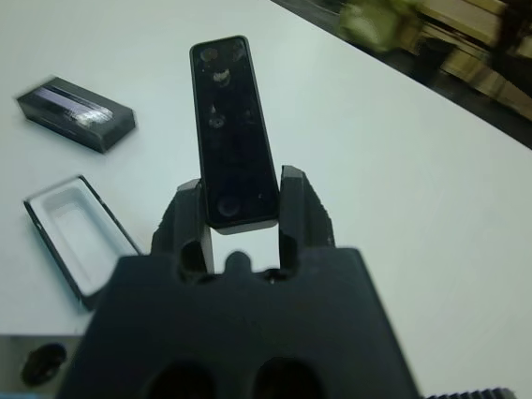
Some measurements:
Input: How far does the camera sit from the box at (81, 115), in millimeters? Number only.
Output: 290
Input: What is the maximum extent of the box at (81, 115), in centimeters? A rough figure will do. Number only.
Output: 11
